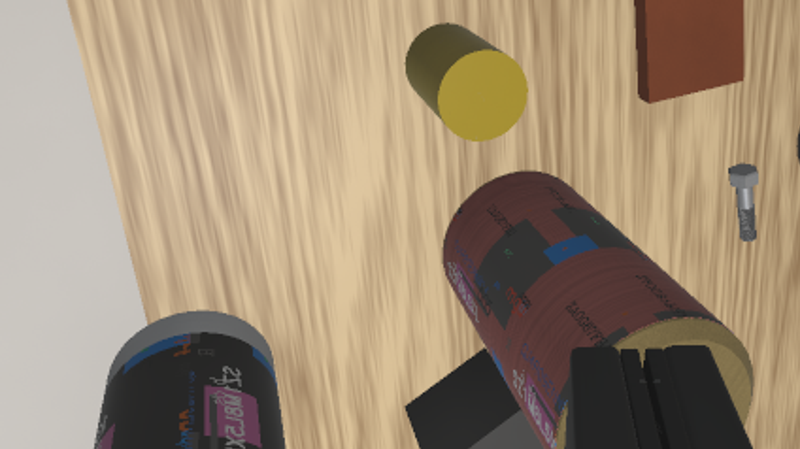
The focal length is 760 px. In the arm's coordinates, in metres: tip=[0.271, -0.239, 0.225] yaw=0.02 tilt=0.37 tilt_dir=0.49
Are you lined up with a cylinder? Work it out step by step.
Cylinder: at (466, 82)
Spot straight below the gripper: (361, 60)
Offset right in the image ≈ 0.026 m
Offset up in the image ≈ 0.001 m
Image right, in the arm's axes = (cos(yaw), sin(yaw)) = (cos(0.02), sin(0.02)) = (1.000, 0.020)
Image up, in the arm's axes = (-sin(yaw), cos(yaw)) = (-0.020, 1.000)
Move = offset right × image right + offset up × image up = 0.026 × (1.000, 0.020) + 0.001 × (-0.020, 1.000) = (0.026, 0.002) m
New position = tip + move = (0.271, -0.239) + (0.026, 0.002) = (0.297, -0.237) m
Length of the move = √(0.026² + 0.002²) = 0.026 m
Lined up (within 0.02 m)? 0.026 ≥ 0.02, so no
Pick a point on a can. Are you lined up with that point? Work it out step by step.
Can: at (568, 295)
Spot straight below the gripper: (361, 60)
Offset right in the image ≈ 0.044 m
Offset up in the image ≈ -0.056 m
Image right, in the arm's axes = (cos(yaw), sin(yaw)) = (cos(0.02), sin(0.02)) = (1.000, 0.020)
Image up, in the arm's axes = (-sin(yaw), cos(yaw)) = (-0.020, 1.000)
Move = offset right × image right + offset up × image up = 0.044 × (1.000, 0.020) + (-0.056) × (-0.020, 1.000) = (0.045, -0.055) m
New position = tip + move = (0.271, -0.239) + (0.045, -0.055) = (0.316, -0.294) m
Length of the move = √(0.045² + (-0.055)²) = 0.071 m
Lined up (within 0.02 m)? 0.071 ≥ 0.02, so no
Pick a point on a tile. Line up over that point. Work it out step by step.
Tile: at (689, 34)
Spot straight below the gripper: (361, 60)
Offset right in the image ≈ 0.135 m
Offset up in the image ≈ 0.001 m
Image right, in the arm's axes = (cos(yaw), sin(yaw)) = (cos(0.02), sin(0.02)) = (1.000, 0.020)
Image up, in the arm's axes = (-sin(yaw), cos(yaw)) = (-0.020, 1.000)
Move = offset right × image right + offset up × image up = 0.135 × (1.000, 0.020) + 0.001 × (-0.020, 1.000) = (0.135, 0.004) m
New position = tip + move = (0.271, -0.239) + (0.135, 0.004) = (0.406, -0.235) m
Length of the move = √(0.135² + 0.004²) = 0.135 m
Lined up before the move (within 0.02 m)? 0.135 ≥ 0.02, so no
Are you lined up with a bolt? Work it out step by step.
Bolt: at (744, 199)
Spot straight below the gripper: (361, 60)
Offset right in the image ≈ 0.172 m
Offset up in the image ≈ -0.079 m
Image right, in the arm's axes = (cos(yaw), sin(yaw)) = (cos(0.02), sin(0.02)) = (1.000, 0.020)
Image up, in the arm's axes = (-sin(yaw), cos(yaw)) = (-0.020, 1.000)
Move = offset right × image right + offset up × image up = 0.172 × (1.000, 0.020) + (-0.079) × (-0.020, 1.000) = (0.174, -0.076) m
New position = tip + move = (0.271, -0.239) + (0.174, -0.076) = (0.445, -0.315) m
Length of the move = √(0.174² + (-0.076)²) = 0.190 m
Lined up (within 0.02 m)? 0.190 ≥ 0.02, so no
